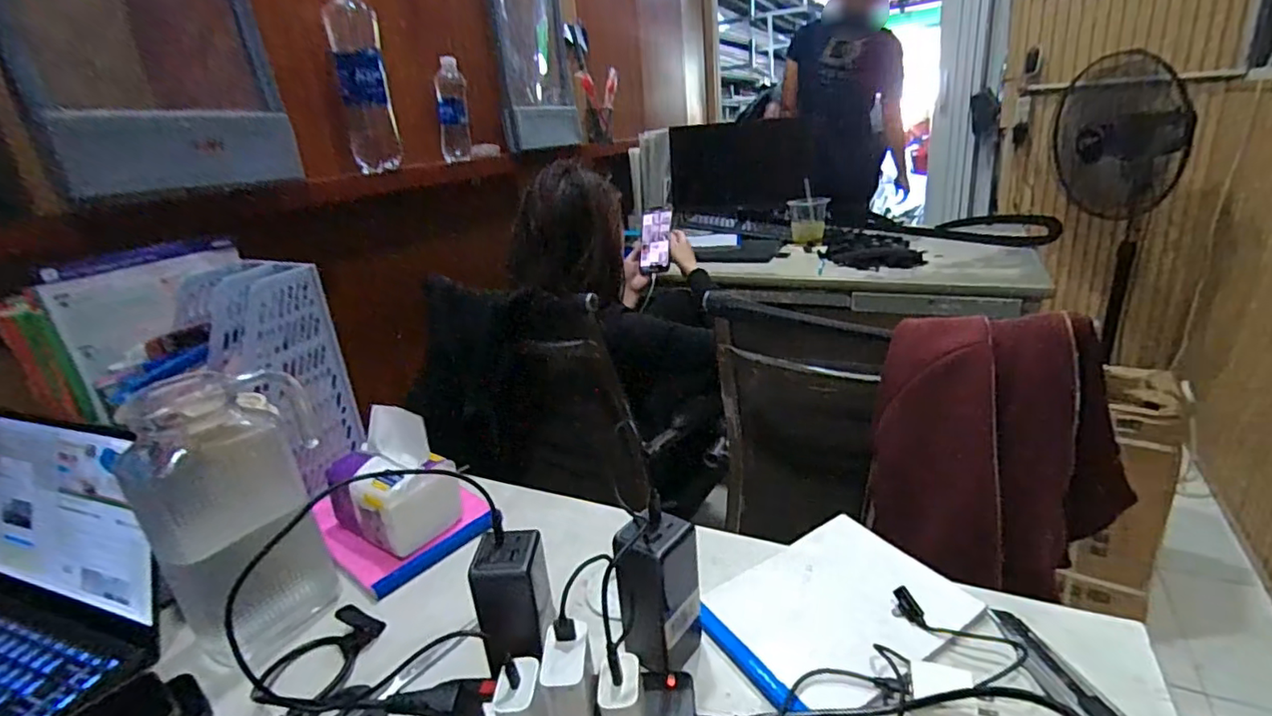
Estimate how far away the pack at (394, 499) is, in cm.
67.2
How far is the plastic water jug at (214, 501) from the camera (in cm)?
57.3
